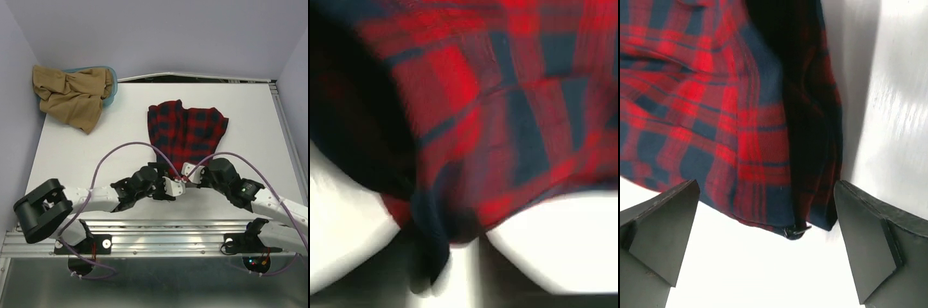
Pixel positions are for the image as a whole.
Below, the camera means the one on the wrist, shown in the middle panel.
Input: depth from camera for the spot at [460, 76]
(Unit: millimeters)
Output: 174 mm.
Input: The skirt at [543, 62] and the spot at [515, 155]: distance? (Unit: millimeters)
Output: 60 mm.
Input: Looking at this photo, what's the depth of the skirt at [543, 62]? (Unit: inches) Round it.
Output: 10 in.
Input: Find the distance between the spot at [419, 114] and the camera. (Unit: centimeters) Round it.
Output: 16 cm.
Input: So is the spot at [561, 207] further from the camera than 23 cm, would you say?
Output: Yes.
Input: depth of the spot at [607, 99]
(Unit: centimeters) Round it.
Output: 30 cm.
